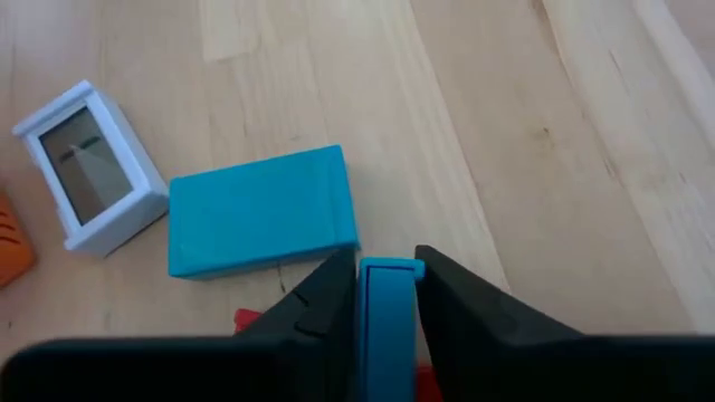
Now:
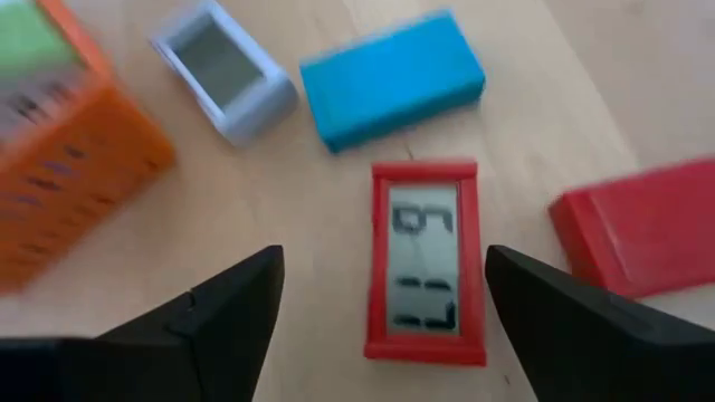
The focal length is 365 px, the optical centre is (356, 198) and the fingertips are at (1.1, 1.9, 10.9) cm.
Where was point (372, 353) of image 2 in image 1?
out of view
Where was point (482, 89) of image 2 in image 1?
[356, 244]
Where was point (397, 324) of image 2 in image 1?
out of view
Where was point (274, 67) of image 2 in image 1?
[143, 181]
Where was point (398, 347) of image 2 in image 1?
out of view
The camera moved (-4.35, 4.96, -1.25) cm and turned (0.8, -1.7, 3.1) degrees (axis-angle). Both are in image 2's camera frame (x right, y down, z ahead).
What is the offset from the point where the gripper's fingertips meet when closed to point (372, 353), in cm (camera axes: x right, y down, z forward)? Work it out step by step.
Same point in image 1: out of view, so can't triangulate
Estimated depth ≈ 10.9 cm
Right of the camera = (x − centre x) × depth ÷ focal length = (372 − 356) × 10.9 ÷ 365 = 0.5 cm
Down from the camera = (y − centre y) × depth ÷ focal length = (353 − 198) × 10.9 ÷ 365 = 4.6 cm
From the fingertips = (right, down, depth) − fingertips = (0.5, 4.6, 10.9) − (1.1, 1.9, 10.9) = (-0.6, 2.7, 0.0) cm
If I closed now, would that point be between the fingertips? no
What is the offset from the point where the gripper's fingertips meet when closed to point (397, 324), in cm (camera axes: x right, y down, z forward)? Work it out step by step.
Same point in image 1: out of view, so can't triangulate
Estimated depth ≈ 11.1 cm
Right of the camera = (x − centre x) × depth ÷ focal length = (397 − 356) × 11.1 ÷ 365 = 1.2 cm
Down from the camera = (y − centre y) × depth ÷ focal length = (324 − 198) × 11.1 ÷ 365 = 3.8 cm
From the fingertips = (right, down, depth) − fingertips = (1.2, 3.8, 11.1) − (1.1, 1.9, 10.9) = (0.1, 1.9, 0.2) cm
If I closed now, would that point be between the fingertips? no
